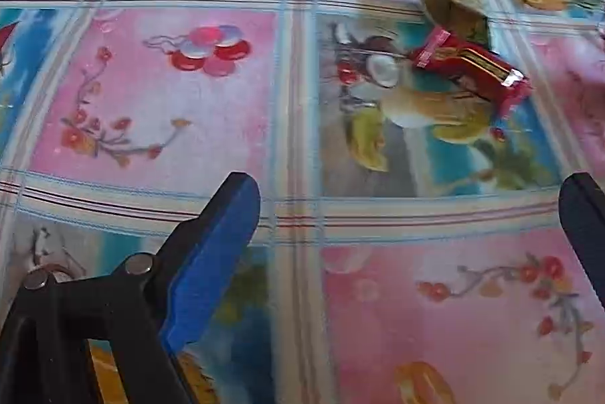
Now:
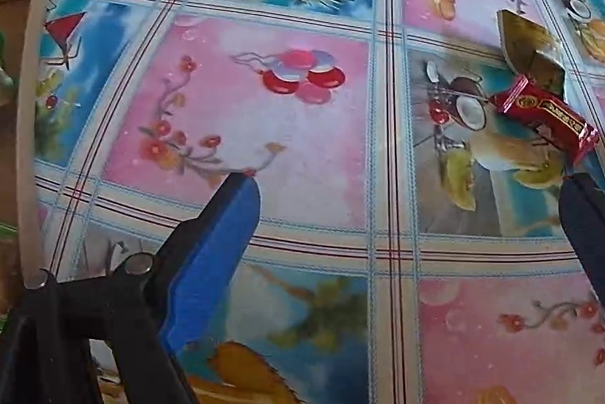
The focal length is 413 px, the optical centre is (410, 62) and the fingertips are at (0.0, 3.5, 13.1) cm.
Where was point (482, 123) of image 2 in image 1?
[396, 80]
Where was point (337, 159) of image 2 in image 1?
[239, 128]
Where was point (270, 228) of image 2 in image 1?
[173, 202]
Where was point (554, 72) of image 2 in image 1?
[476, 20]
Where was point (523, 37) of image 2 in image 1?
out of view
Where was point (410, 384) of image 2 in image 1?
[319, 360]
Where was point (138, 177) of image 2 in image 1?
[59, 165]
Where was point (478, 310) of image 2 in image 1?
[393, 278]
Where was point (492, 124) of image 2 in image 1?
[408, 80]
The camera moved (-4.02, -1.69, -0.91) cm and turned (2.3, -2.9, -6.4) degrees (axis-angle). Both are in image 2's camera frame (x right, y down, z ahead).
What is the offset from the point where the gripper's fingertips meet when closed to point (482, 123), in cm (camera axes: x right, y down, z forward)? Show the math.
Same point in image 1: (396, 80)
Lens distortion: small
Corrected for the turn = (396, 80) rotated by (-2.3, 2.9, 6.4) degrees = (414, 96)
Parallax in x = 414 - 482 = -68 px
Pixels from centre = 414 - 410 = 4 px
Depth = (focal length * move right - pixels from centre * move ahead) / parallax = (413 * (-4.02) - 4 * (-0.91)) / (-68) = (-1660.26 - (-3.64)) / (-68) = -1656.62 / (-68) = 24.4 cm
Right of the camera: about 4.4 cm
Down from the camera: about 3.7 cm
Offset = (right, down, depth) - fingertips = (4.4, 3.7, 24.4) - (0.0, 3.5, 13.1) = (4.4, 0.2, 11.3) cm
Between the fingers? no
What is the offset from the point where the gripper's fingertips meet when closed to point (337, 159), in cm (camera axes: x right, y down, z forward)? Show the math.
Same point in image 1: (239, 128)
Lens distortion: too large to triangulate
Depth: about 19.7 cm
Right of the camera = (x - centre x) * depth / focal length = (337 - 410) * 19.7 / 413 = -3.5 cm
Down from the camera = (y - centre y) * depth / focal length = (159 - 62) * 19.7 / 413 = 4.6 cm
Offset = (right, down, depth) - fingertips = (-3.5, 4.6, 19.7) - (0.0, 3.5, 13.1) = (-3.5, 1.1, 6.6) cm
Between the fingers? no
